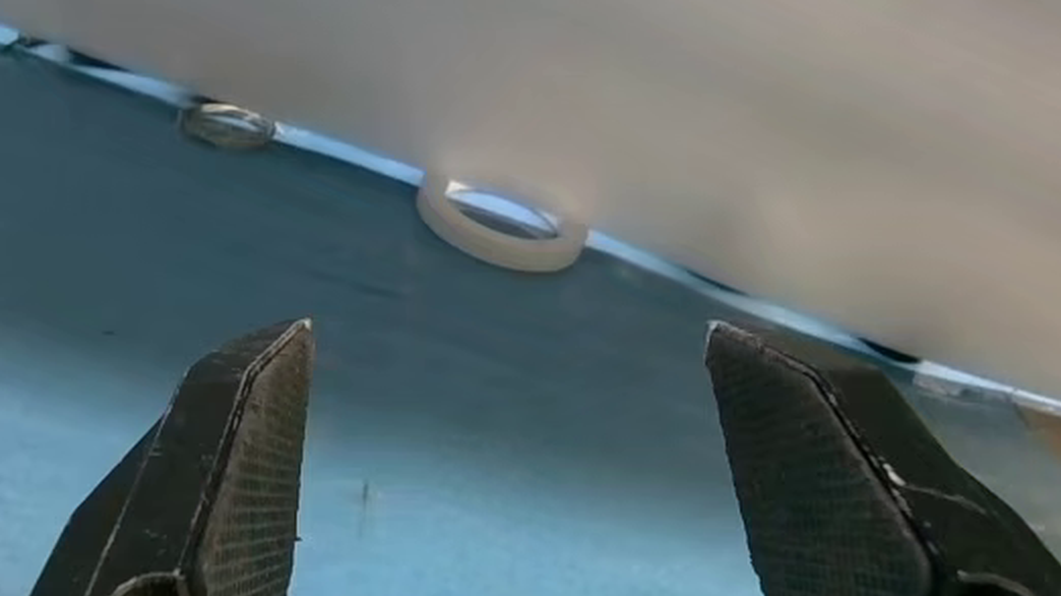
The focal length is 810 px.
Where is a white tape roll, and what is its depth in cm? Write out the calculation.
Pixel: (505, 251)
Edge pixels: (417, 201), (576, 258)
Size in pixels = sqrt((576 - 417)^2 + (258 - 201)^2) = 169 px
Actual size: about 9.2 cm
Depth = focal length * actual size / size in pixels = 810 * 9.2 / 169 = 44.1 cm
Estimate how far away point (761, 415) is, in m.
0.089
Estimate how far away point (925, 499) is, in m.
0.065
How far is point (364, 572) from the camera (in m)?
0.236
